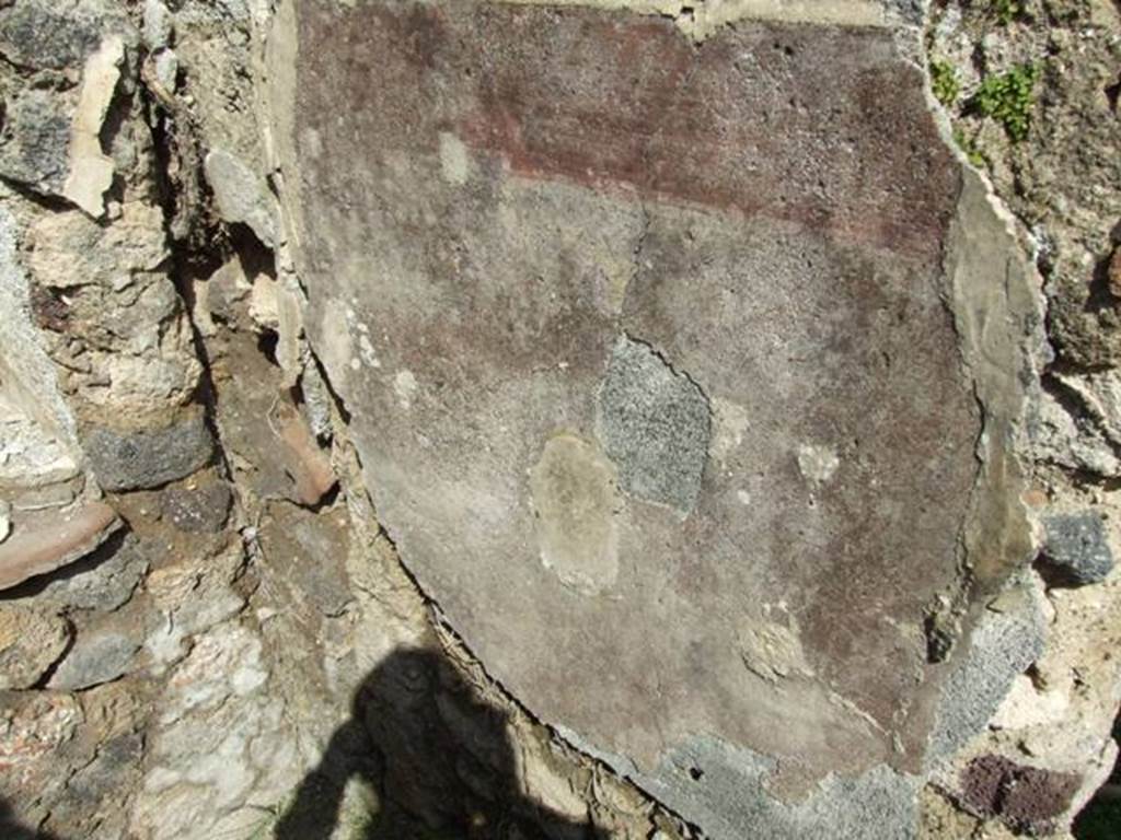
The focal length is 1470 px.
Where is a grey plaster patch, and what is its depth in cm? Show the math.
Location: (989, 666)
Edges: (933, 760), (1033, 584)
Apparent size = sqrt((1033 - 933)**2 + (760 - 584)**2) = 202 px
Actual size ~ 22.1 cm
Distance from the camera = focal length * actual size / apparent size = 1470 * 22.1 / 202 = 160.8 cm
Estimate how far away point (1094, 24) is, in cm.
135.7
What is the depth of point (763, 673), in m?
1.77
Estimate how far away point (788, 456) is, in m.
1.62
